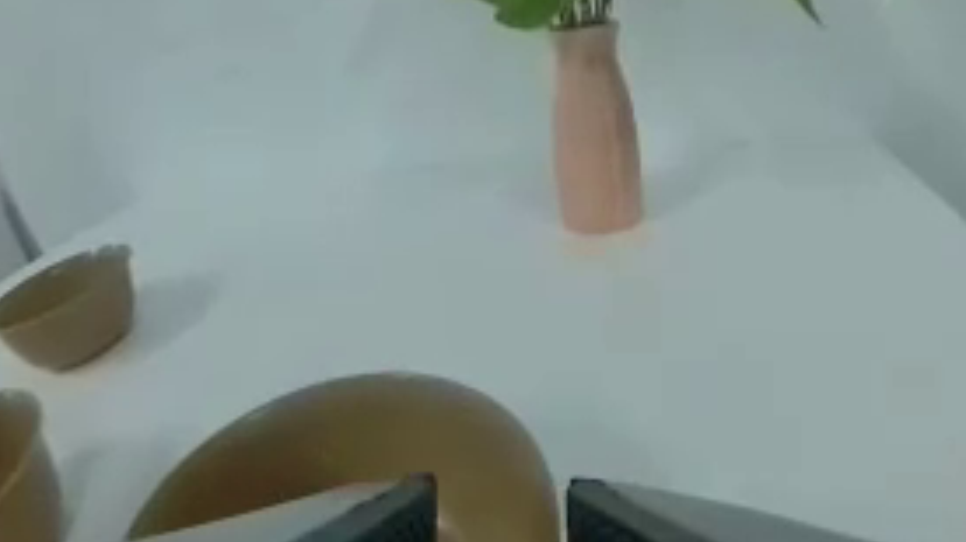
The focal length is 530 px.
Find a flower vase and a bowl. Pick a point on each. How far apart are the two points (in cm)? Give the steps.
Flower vase: at (600, 152), depth ≈ 31.8 cm
Bowl: at (379, 424), depth ≈ 14.5 cm
Difference across the image ≈ 14.1 cm
Depth difference = 31.8 - 14.5 = 17.3 cm
Total distance = √(difference across the image² + depth difference²) = √(14.1² + 17.3²) = 22.3 cm
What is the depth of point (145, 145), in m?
0.63
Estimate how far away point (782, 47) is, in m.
0.39
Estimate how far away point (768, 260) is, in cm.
27.8
